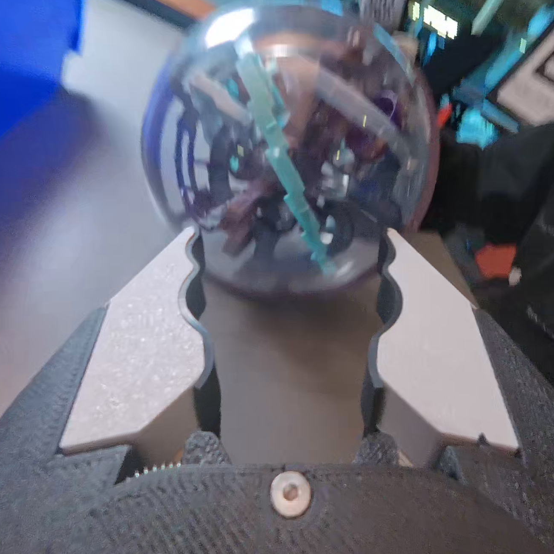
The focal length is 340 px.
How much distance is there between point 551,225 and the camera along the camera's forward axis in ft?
1.04

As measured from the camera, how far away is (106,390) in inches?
2.84

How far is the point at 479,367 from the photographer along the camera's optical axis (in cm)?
7.3

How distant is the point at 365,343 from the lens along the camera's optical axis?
0.23m

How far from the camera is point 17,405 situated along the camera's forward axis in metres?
0.07

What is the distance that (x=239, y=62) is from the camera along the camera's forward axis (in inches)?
4.94

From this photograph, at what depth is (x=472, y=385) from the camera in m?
0.07

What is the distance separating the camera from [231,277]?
17.0 centimetres

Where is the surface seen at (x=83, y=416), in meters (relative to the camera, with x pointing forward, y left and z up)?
(0.068, 0.036, -0.026)

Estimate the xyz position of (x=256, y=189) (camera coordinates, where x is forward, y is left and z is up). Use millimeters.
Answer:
(146, 8, 38)

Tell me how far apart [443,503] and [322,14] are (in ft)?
0.56

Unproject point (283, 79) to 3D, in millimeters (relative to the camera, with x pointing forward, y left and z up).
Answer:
(130, -3, 78)

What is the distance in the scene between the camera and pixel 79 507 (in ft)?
0.18

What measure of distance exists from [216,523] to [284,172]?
11.0cm
